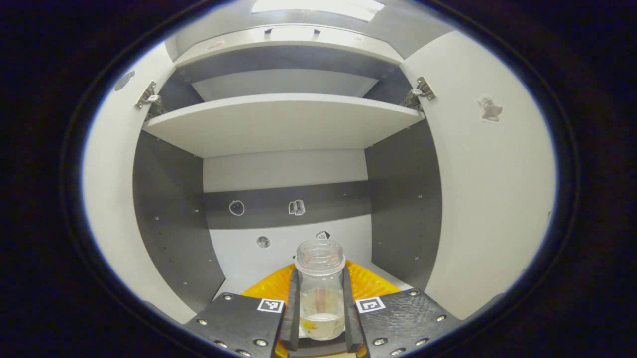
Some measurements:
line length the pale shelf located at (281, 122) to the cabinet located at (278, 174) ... 0.22 m
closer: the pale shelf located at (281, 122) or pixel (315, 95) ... pixel (315, 95)
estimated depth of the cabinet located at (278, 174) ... 0.46 m
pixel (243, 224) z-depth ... 0.42 m
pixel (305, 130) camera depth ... 0.32 m
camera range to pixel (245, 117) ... 0.22 m
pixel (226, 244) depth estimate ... 0.40 m
